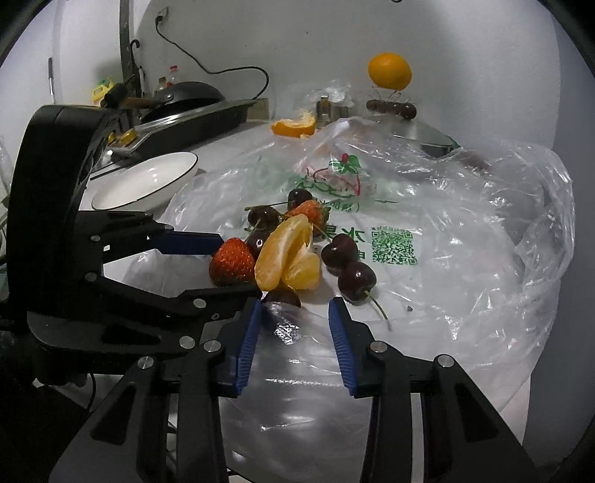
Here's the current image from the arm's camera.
The camera is separated from pixel (241, 219) by twenty-one centimetres.
Looking through the camera, pixel (337, 308) is about eleven centimetres away.
Out of pixel (433, 128) and pixel (372, 56), closest to the camera is pixel (433, 128).
Relative to the camera, pixel (380, 177) sits at a depth of twenty-one centimetres.
